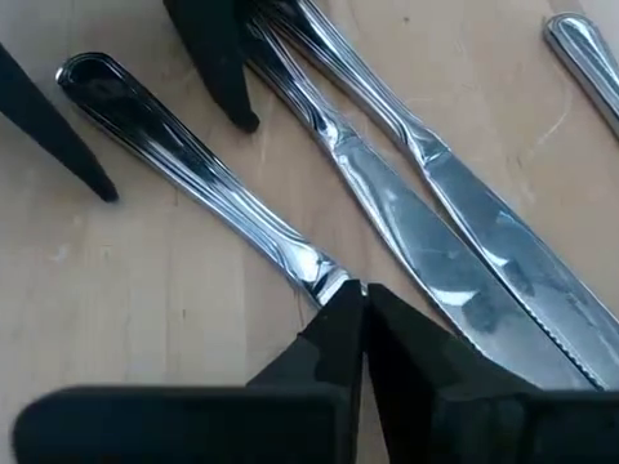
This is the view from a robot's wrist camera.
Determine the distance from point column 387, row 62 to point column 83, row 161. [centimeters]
10.0 cm
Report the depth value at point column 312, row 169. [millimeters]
126 mm
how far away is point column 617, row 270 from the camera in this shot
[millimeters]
117 mm
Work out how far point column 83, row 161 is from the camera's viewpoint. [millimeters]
108 mm
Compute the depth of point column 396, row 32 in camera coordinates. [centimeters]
15.0 cm
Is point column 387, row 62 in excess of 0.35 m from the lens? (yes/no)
No
